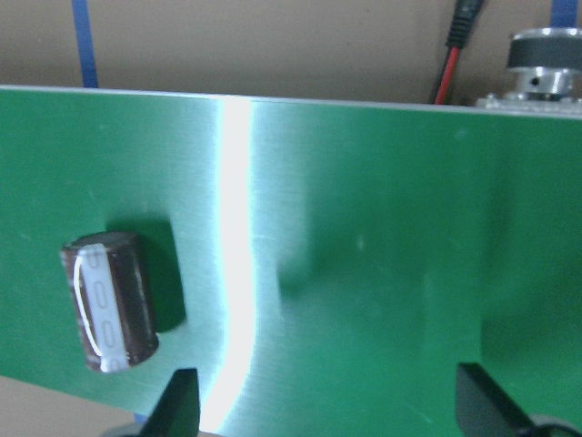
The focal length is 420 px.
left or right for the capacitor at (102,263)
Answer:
left
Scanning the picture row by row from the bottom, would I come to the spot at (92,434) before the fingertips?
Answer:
yes
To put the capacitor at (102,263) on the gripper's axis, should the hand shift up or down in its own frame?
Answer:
up
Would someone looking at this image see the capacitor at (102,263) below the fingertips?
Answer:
no
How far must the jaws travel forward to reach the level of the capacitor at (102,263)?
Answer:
about 0.4 inches
